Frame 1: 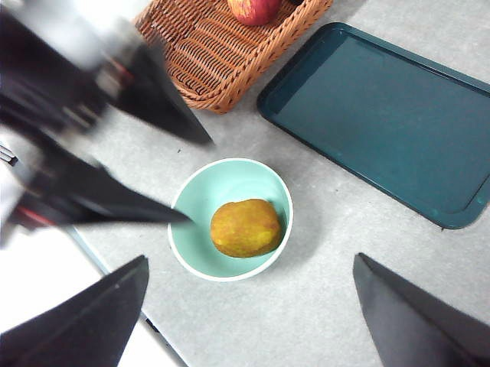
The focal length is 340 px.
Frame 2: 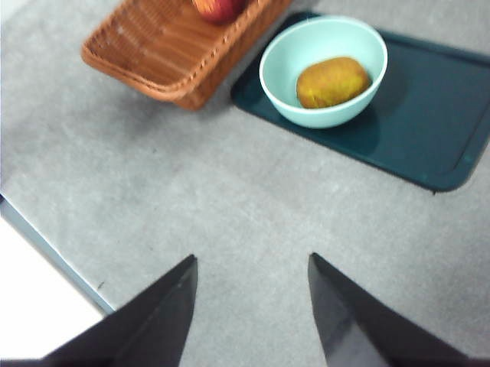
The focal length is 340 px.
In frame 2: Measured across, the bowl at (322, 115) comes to 122 mm.
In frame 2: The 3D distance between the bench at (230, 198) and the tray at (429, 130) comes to 206 mm.
